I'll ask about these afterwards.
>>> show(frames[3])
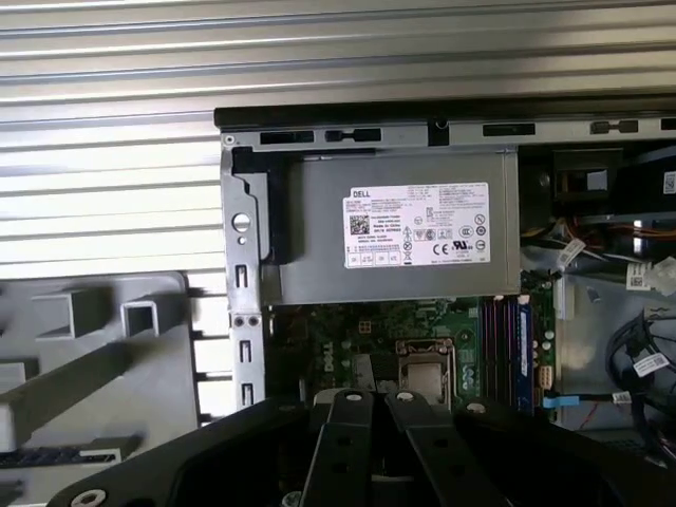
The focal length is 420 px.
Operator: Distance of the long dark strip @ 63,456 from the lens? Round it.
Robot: 14 inches.
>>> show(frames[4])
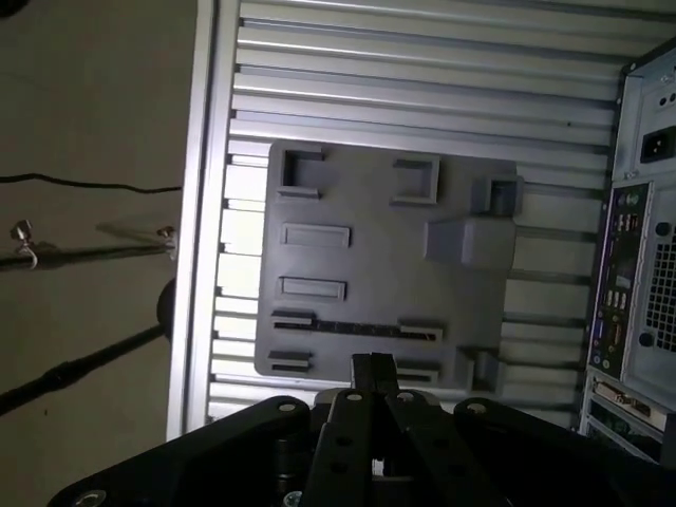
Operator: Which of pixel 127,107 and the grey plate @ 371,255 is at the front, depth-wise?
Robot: The grey plate @ 371,255.
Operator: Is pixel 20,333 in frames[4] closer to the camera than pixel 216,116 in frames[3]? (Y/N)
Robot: N.
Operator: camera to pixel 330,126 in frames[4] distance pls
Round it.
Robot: 14 inches.
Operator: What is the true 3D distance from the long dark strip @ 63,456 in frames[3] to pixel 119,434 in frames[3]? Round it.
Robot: 2 inches.
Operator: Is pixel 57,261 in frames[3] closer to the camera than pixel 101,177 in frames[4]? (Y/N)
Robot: Y.
